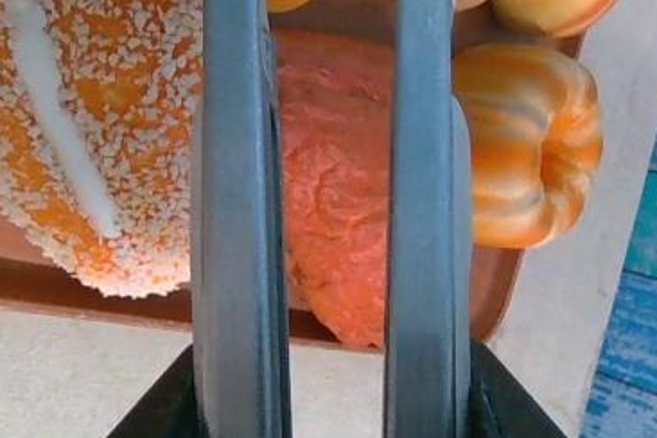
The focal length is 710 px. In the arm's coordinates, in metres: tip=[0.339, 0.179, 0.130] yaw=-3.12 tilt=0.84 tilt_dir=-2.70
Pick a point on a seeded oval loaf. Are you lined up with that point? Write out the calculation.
Seeded oval loaf: at (74, 133)
Going straight down, the gripper lands at: (75, 246)
Gap right in the image ~ -0.001 m
Gap up in the image ~ 0.026 m
Image right, in the arm's axes = (cos(yaw), sin(yaw)) = (cos(-3.12), sin(-3.12)) = (-1.000, -0.022)
Image up, in the arm's axes = (-sin(yaw), cos(yaw)) = (0.022, -1.000)
Move = gap right * image right + gap up * image up = -0.001 * (-1.000, -0.022) + 0.026 * (0.022, -1.000) = (0.002, -0.026) m
Goal = tip + move = (0.339, 0.179) + (0.002, -0.026) = (0.341, 0.153) m
Length of the move = sqrt(0.002**2 + (-0.026)**2) = 0.026 m
Lined up (within 0.02 m)? 0.026 >= 0.02, so no
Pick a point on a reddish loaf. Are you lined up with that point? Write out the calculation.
Reddish loaf: at (334, 178)
Going straight down, the gripper lands at: (75, 246)
Gap right in the image ~ 0.079 m
Gap up in the image ~ 0.001 m
Image right, in the arm's axes = (cos(yaw), sin(yaw)) = (cos(-3.12), sin(-3.12)) = (-1.000, -0.022)
Image up, in the arm's axes = (-sin(yaw), cos(yaw)) = (0.022, -1.000)
Move = gap right * image right + gap up * image up = 0.079 * (-1.000, -0.022) + 0.001 * (0.022, -1.000) = (-0.079, -0.003) m
Goal = tip + move = (0.339, 0.179) + (-0.079, -0.003) = (0.260, 0.176) m
Length of the move = sqrt((-0.079)**2 + (-0.003)**2) = 0.079 m
Lined up (within 0.02 m)? 0.079 >= 0.02, so no
